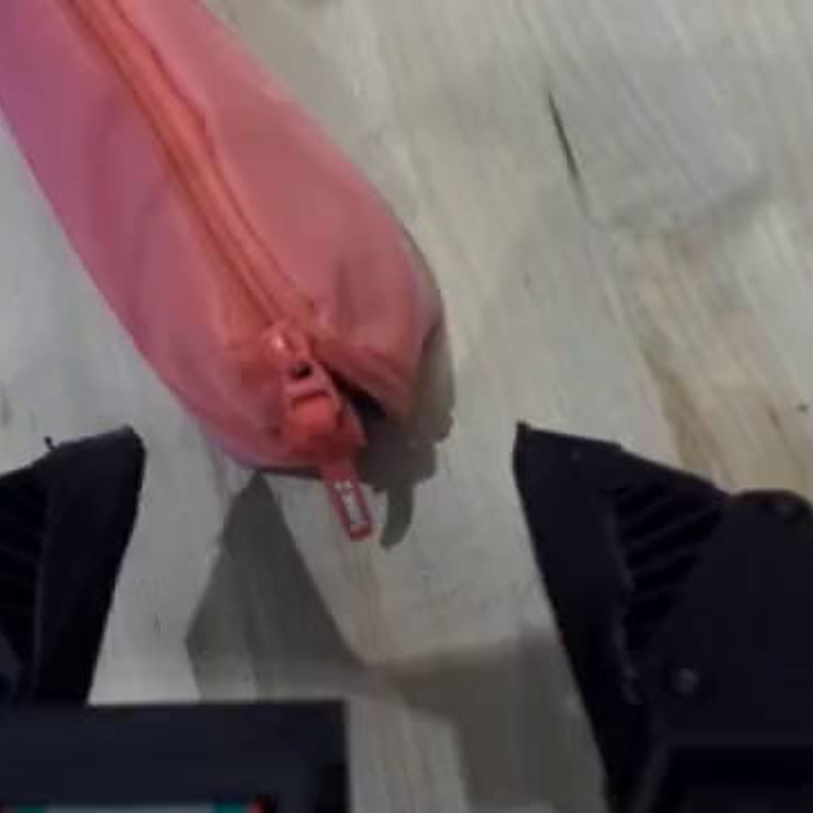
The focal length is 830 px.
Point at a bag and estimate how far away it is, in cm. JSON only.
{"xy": [231, 226], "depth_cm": 18.5}
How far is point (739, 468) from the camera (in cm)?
21.7
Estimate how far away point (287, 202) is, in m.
0.20
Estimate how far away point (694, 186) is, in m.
0.23
